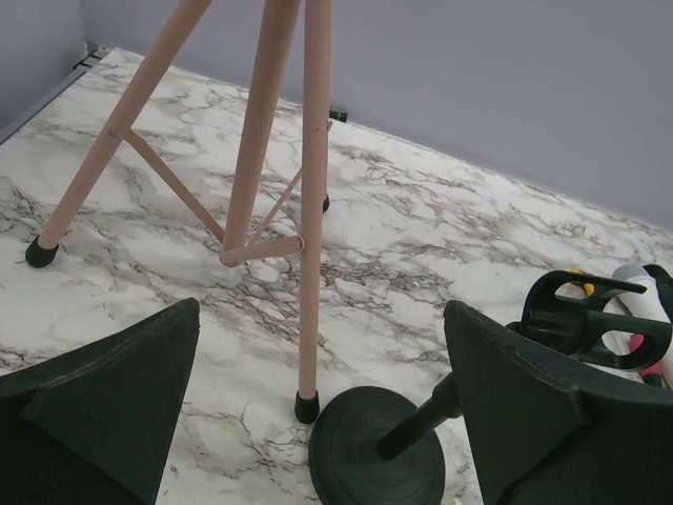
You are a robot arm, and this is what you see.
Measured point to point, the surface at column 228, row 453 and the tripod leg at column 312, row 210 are 19.0cm apart.
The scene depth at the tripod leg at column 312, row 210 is 24.8cm.
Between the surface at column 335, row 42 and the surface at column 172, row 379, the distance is 59.4cm.
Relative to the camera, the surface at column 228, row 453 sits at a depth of 29.9cm.
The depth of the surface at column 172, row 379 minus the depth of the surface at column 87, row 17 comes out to -46.4cm.
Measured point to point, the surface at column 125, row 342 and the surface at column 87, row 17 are 68.6cm apart.
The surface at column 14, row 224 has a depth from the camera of 36.3cm.
